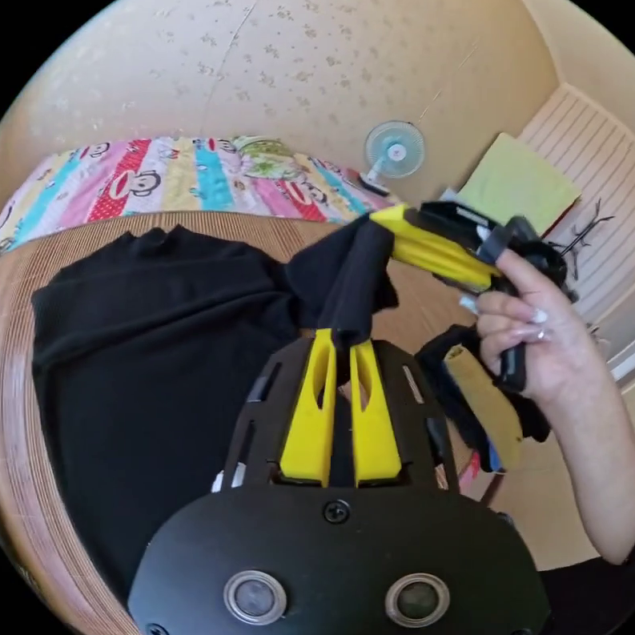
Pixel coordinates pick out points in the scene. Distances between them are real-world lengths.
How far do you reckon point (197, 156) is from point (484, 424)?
About 137.4 centimetres
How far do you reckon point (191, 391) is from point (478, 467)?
About 61.8 centimetres
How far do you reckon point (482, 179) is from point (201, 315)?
About 278.1 centimetres
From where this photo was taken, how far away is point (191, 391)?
About 30.3 centimetres
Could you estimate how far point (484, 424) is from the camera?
About 36.6 centimetres
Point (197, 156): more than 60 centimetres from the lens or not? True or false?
True
